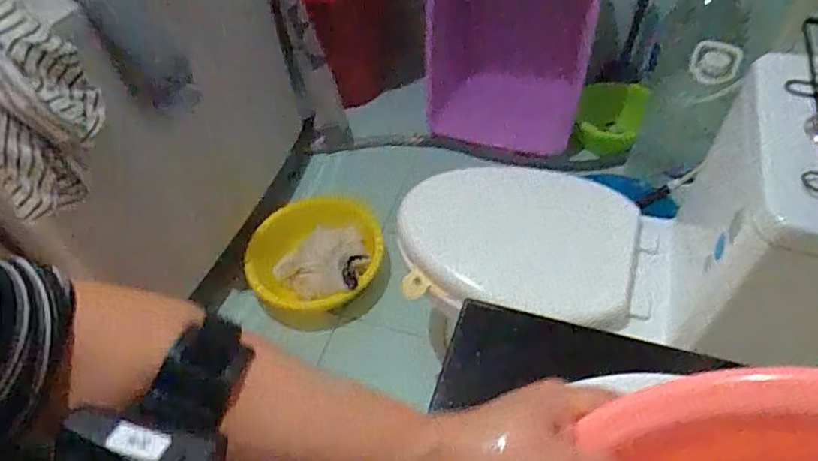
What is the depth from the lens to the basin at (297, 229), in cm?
142.4
